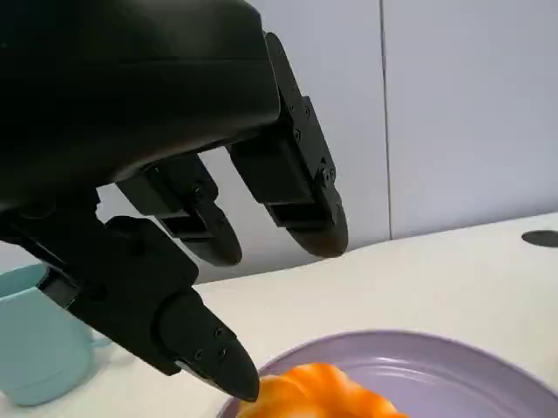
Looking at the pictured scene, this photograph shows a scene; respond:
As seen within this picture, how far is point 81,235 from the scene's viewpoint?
0.078 metres

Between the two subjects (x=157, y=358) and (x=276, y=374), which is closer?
(x=157, y=358)

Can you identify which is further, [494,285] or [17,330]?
[494,285]

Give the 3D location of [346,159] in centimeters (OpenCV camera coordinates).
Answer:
(8.4, -6.8, 45.9)

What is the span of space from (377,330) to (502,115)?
38.0cm

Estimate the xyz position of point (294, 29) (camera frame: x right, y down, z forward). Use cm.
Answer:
(1.2, -21.5, 40.2)

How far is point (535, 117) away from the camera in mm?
474

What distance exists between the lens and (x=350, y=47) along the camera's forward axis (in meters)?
0.416

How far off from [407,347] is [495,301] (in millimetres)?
134

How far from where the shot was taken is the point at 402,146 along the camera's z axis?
0.462m

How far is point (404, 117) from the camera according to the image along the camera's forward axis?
451mm

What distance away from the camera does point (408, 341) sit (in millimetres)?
252

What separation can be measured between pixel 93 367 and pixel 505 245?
0.485 metres

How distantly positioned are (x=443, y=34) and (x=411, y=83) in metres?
0.069

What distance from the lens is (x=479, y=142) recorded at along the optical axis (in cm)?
47.4

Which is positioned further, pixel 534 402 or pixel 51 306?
pixel 51 306

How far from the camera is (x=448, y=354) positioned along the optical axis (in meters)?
0.235

